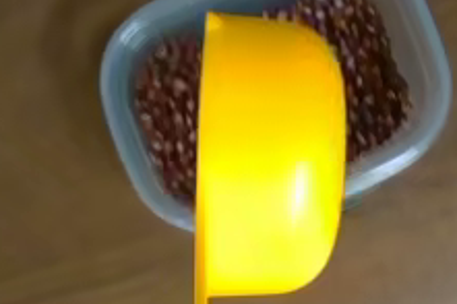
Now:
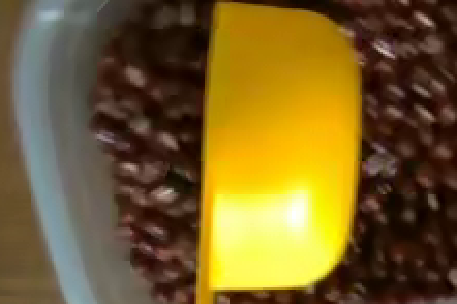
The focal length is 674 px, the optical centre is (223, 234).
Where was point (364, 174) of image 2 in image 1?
hidden
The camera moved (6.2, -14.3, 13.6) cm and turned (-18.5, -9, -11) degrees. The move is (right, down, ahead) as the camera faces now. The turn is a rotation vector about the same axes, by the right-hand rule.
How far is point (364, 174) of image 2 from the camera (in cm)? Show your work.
Same point in image 1: hidden, so can't triangulate
Depth ≈ 17.2 cm
